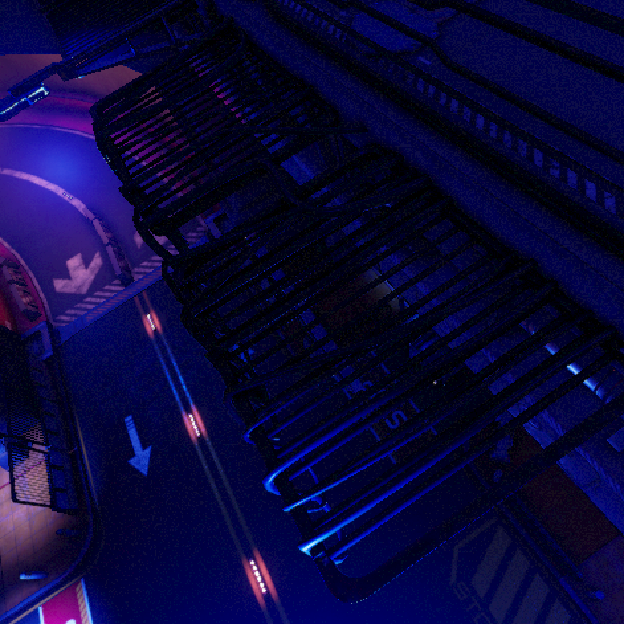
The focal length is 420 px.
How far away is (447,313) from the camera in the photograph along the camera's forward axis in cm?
275

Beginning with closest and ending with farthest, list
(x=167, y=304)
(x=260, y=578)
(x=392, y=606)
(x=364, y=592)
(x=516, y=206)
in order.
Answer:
(x=364, y=592) < (x=516, y=206) < (x=392, y=606) < (x=260, y=578) < (x=167, y=304)

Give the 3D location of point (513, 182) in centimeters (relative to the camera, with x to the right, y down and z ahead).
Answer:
(132, -85, 279)

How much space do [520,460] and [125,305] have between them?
1908cm

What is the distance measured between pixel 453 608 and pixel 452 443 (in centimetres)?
1297

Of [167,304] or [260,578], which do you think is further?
[167,304]

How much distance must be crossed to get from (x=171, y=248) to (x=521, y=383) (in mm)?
22787

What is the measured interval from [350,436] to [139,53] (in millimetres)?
6088

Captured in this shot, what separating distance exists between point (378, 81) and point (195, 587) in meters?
16.2

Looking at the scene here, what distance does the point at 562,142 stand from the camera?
10.0 feet

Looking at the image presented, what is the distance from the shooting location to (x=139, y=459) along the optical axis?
56.7 feet

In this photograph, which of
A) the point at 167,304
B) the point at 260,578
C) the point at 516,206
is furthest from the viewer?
the point at 167,304

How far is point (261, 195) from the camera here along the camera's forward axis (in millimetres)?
16961

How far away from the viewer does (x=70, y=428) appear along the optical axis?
61.4ft

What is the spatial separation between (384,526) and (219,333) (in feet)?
38.2

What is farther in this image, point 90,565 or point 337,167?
point 90,565

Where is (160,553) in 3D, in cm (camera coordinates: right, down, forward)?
(-545, 873, 1512)

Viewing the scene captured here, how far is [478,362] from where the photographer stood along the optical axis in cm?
537

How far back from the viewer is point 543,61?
3.54m

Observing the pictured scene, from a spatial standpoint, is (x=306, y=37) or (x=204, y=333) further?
(x=306, y=37)

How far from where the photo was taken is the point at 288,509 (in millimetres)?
2454

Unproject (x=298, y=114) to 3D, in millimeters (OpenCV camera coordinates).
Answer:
(-134, -2045, 4489)

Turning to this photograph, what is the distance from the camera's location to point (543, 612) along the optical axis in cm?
1146
